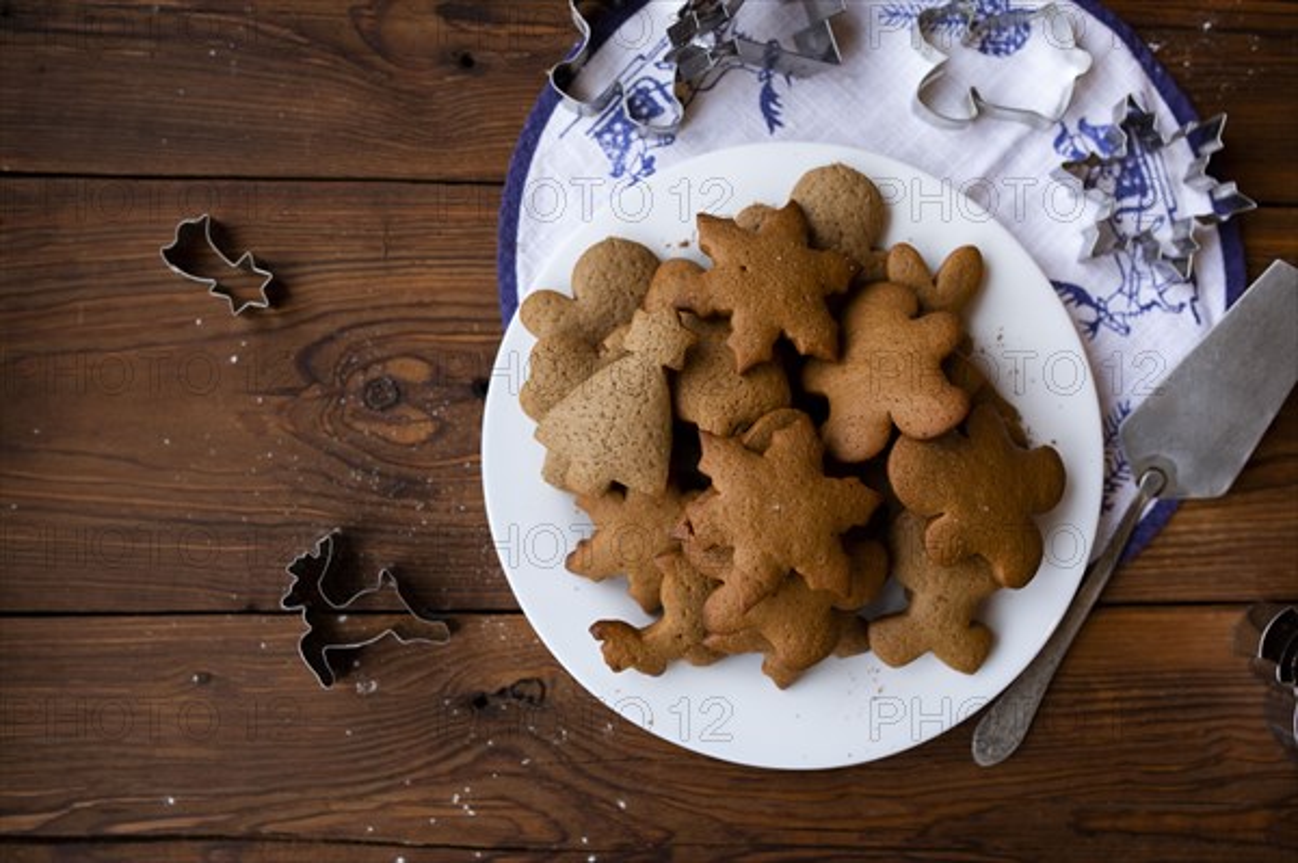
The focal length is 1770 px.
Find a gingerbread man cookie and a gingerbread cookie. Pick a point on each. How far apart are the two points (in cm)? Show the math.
Gingerbread man cookie: at (978, 494), depth ≈ 71.7 cm
Gingerbread cookie: at (777, 515), depth ≈ 70.1 cm
Offset in the image plane ≈ 8.3 cm
Depth offset = 71.7 - 70.1 = 1.6 cm
Total distance = √(offset in the image plane² + depth offset²) = √(8.3² + 1.6²) = 8.5 cm
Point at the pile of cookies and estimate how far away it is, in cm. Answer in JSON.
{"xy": [784, 442], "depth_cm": 70.8}
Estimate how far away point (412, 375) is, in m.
0.80
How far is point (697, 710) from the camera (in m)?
0.76
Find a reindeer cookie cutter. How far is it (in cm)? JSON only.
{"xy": [329, 608], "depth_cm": 80.4}
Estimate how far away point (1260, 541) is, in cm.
80.9
